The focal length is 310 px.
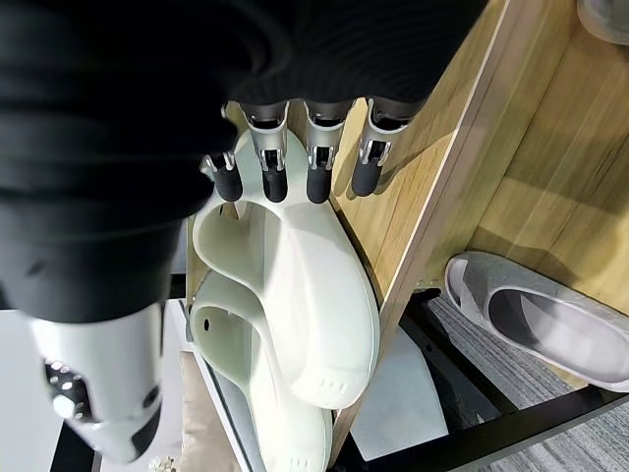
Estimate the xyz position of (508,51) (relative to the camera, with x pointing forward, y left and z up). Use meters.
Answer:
(0.097, -0.065, 0.062)

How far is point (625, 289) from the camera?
0.297 m

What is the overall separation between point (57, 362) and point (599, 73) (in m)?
0.452

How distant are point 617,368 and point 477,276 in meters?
0.152

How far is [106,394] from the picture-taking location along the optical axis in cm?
6.5

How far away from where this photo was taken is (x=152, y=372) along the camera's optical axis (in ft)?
0.235

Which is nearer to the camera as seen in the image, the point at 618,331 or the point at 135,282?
the point at 135,282

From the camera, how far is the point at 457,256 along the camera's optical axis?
0.445 meters

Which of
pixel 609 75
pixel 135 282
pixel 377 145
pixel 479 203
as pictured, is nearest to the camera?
pixel 135 282

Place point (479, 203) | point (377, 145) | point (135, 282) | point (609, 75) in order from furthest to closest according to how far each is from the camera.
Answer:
point (479, 203)
point (609, 75)
point (377, 145)
point (135, 282)

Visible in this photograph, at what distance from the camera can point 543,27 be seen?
29.4cm

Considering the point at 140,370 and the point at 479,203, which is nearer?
the point at 140,370

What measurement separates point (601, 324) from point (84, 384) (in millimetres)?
420

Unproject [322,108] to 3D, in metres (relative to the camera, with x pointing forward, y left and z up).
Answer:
(0.105, -0.008, 0.048)

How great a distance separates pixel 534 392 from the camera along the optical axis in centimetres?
57.6

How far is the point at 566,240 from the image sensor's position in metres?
0.339

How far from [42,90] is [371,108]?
7.7cm

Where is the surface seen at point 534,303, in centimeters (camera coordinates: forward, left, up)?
(35.6, -26.8, -6.0)

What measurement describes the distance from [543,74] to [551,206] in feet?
0.457

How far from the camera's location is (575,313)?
321mm

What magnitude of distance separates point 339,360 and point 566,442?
0.742 m

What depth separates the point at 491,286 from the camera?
35.4 centimetres

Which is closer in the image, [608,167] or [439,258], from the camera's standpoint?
[608,167]
